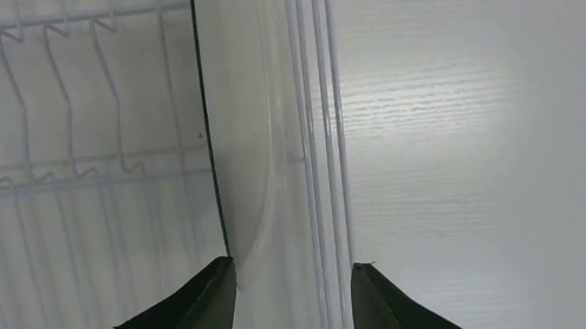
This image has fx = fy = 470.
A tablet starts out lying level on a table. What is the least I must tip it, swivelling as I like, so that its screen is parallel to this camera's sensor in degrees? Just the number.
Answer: 7
